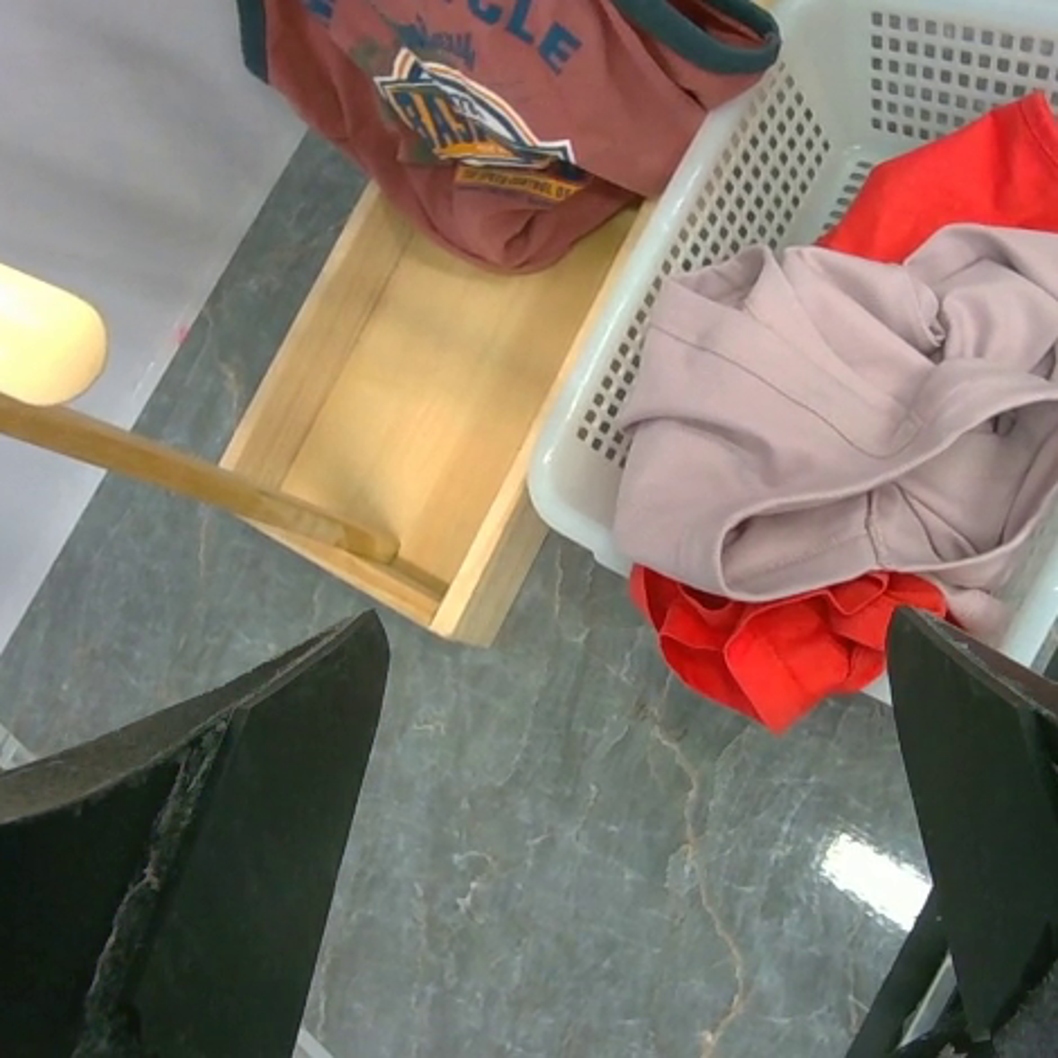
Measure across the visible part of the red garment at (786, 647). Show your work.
True size ≈ 5.6 cm
Edges: (785, 728), (788, 598)
Apparent size = √((788 - 785)² + (728 - 598)²) = 130 px
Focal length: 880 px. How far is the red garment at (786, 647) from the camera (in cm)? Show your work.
Depth = focal length · true size / apparent size = 880 · 5.6 / 130 = 37.9 cm
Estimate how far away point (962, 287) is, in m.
0.44
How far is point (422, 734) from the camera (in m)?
0.57
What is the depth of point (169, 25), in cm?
65.0
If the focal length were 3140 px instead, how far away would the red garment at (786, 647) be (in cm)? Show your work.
Depth = focal length · true size / apparent size = 3140 · 5.6 / 130 = 135.3 cm
